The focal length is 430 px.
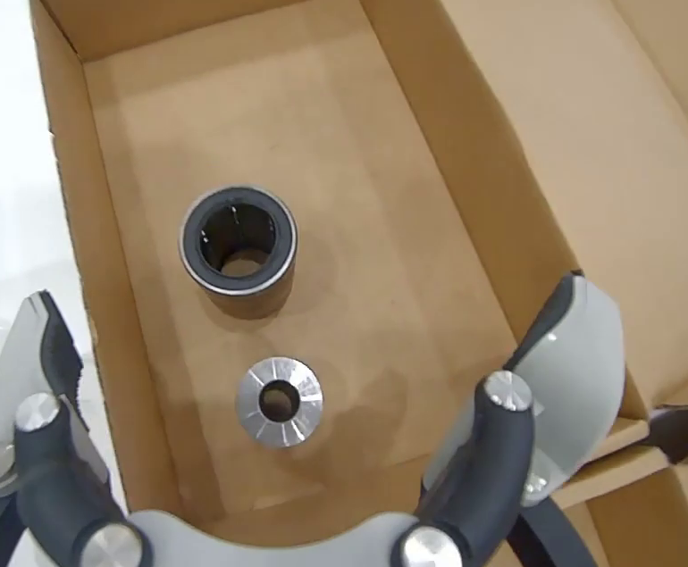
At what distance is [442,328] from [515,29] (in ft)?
0.566

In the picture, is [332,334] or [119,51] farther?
[119,51]

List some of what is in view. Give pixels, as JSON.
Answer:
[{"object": "black ring-shaped bushing", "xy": [240, 246]}]

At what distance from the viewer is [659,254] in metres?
0.219

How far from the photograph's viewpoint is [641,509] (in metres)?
0.201

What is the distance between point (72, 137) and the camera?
20.6 cm

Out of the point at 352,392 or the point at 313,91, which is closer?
the point at 352,392

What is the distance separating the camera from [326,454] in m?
0.226

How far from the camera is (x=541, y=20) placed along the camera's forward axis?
10.02 inches

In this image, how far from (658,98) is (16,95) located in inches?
17.17

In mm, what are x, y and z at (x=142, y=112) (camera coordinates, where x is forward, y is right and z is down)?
(255, -131, -111)

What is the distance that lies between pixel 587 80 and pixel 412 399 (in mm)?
210

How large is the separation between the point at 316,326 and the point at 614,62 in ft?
0.844

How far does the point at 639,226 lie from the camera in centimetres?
22.0

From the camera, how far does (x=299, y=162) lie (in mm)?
259

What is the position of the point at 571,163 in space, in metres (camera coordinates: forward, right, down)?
(0.214, 0.110, -0.059)

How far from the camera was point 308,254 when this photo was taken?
9.75 inches

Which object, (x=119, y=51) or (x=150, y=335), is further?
(x=119, y=51)
